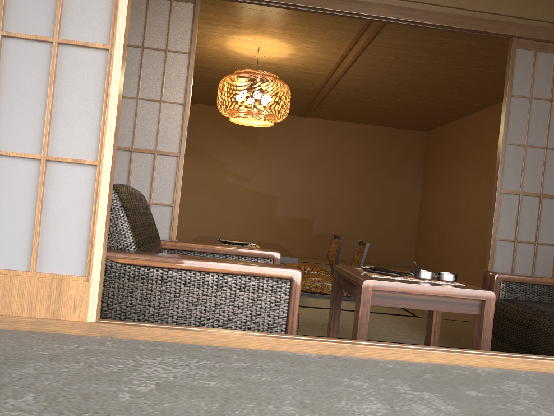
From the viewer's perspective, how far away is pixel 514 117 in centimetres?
389

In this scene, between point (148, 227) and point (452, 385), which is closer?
point (452, 385)

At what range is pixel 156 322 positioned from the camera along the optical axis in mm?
1714

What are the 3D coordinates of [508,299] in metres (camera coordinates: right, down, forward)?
(1.18, 0.47, 2.54)

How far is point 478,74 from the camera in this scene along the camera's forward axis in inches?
220

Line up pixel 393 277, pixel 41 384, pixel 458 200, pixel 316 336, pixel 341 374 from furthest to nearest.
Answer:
pixel 458 200 > pixel 316 336 > pixel 393 277 > pixel 341 374 > pixel 41 384

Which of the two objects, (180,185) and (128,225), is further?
(180,185)

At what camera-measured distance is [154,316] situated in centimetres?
171

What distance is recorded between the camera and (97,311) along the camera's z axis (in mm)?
1226

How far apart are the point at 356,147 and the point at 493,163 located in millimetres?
2807

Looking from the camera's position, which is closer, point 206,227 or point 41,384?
point 41,384

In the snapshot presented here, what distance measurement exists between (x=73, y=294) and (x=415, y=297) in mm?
1290

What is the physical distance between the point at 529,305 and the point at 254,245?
3311 millimetres

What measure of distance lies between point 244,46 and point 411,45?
1.77 metres

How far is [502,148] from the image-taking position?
10.0 ft

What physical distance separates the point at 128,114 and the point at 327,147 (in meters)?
6.28

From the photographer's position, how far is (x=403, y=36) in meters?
4.72

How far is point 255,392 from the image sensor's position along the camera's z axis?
3.06 feet

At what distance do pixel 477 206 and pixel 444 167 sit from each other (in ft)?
4.55

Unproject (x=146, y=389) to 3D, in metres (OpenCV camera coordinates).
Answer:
(-0.24, 0.33, 0.89)

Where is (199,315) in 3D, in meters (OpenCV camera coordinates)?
(-0.27, 0.38, 1.73)

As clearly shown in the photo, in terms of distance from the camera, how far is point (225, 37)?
17.2 feet

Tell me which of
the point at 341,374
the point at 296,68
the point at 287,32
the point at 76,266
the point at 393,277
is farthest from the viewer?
the point at 296,68
